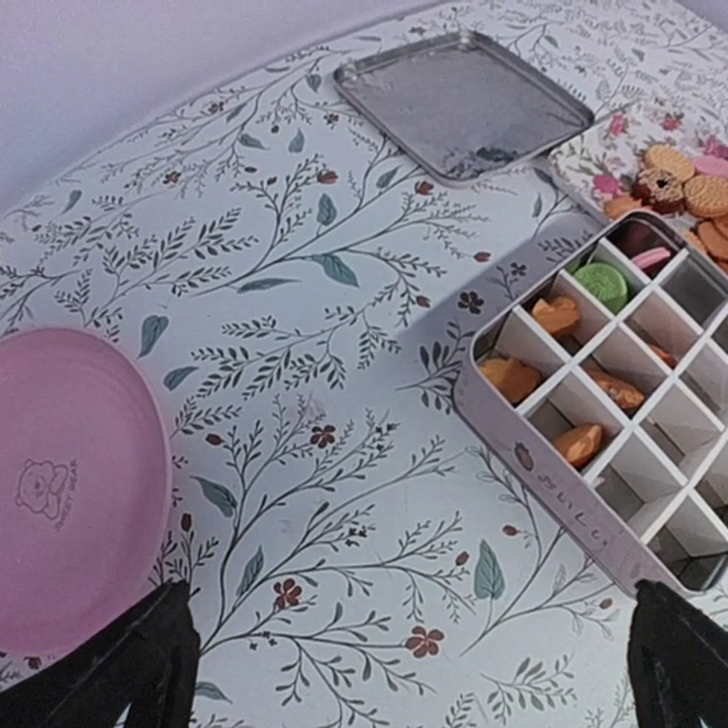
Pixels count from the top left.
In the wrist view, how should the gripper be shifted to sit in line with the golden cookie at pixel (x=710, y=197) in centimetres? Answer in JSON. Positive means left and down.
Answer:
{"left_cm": -25.0, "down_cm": -4.8}
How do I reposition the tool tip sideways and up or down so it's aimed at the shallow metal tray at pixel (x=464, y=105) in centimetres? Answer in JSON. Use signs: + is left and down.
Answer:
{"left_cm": -4.6, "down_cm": -10.8}
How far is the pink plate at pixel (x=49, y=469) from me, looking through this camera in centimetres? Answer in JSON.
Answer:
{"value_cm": 25.7}
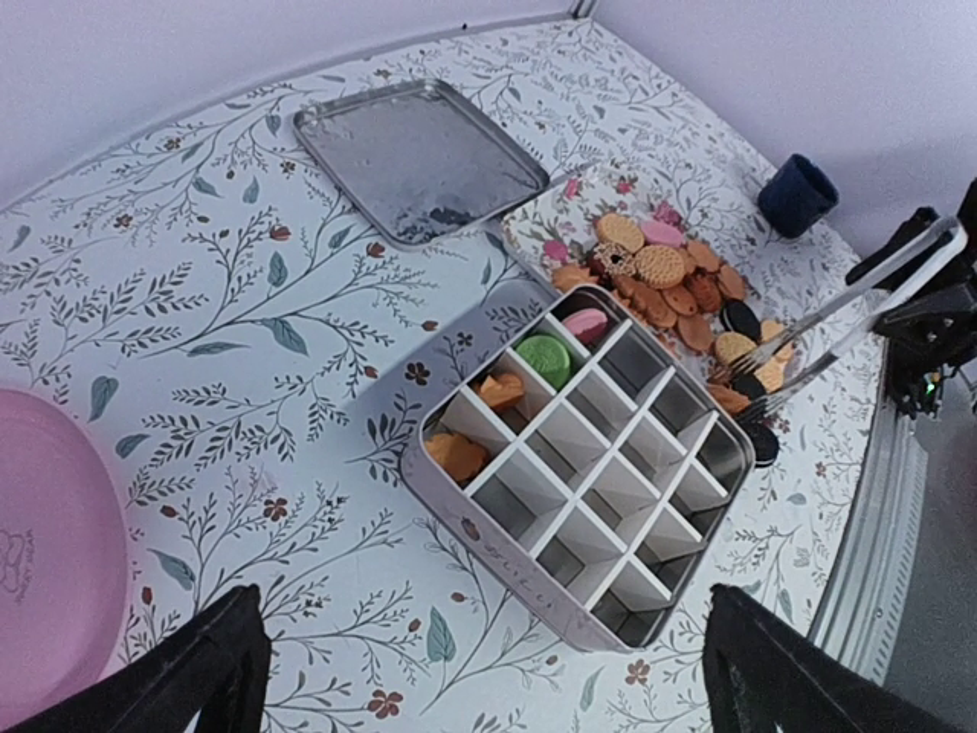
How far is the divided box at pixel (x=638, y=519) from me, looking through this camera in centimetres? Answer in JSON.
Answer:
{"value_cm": 29.9}
